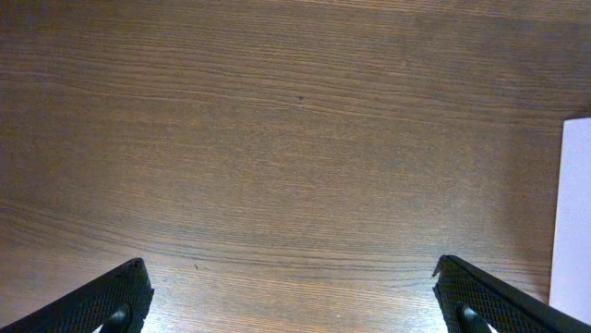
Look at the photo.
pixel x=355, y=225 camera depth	30.5 centimeters
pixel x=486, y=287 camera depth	7.2 centimeters
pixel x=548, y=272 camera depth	29.7 centimeters
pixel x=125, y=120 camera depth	31.1 centimeters
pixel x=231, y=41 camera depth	30.0 centimeters
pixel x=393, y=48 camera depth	29.2 centimeters
